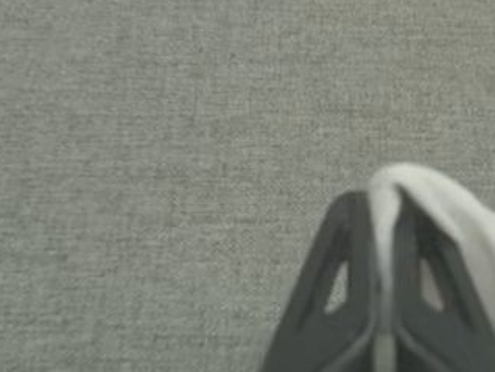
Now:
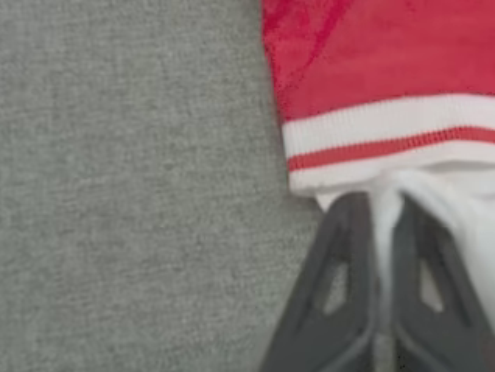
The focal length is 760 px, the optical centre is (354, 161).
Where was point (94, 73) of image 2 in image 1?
out of view
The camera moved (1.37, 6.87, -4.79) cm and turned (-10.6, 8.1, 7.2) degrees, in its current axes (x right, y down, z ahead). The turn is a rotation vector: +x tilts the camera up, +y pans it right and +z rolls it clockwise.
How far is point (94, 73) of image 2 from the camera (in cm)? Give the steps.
Same point in image 1: out of view, so can't triangulate
Estimated depth ≈ 17.2 cm
